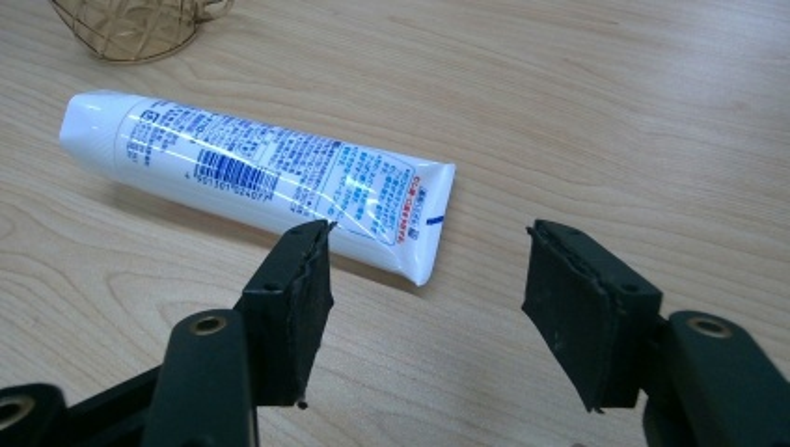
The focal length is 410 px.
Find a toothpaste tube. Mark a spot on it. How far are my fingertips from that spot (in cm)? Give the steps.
Where the fingertips would meet: pixel (426, 246), depth ~ 11.2 cm
Toothpaste tube: pixel (261, 176), depth ~ 15.1 cm
Ahead = object depth - fingertip depth = 15.1 - 11.2 = 3.9 cm
Right of the fingertips ~ -5.8 cm
Down from the fingertips ~ -2.4 cm
Distance = sqrt(ahead**2 + right**2 + down**2) = sqrt(3.9**2 + (-5.8)**2 + (-2.4)**2) = 7.4 cm
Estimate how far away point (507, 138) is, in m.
0.203
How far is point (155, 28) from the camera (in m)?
0.231
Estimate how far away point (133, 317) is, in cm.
14.8
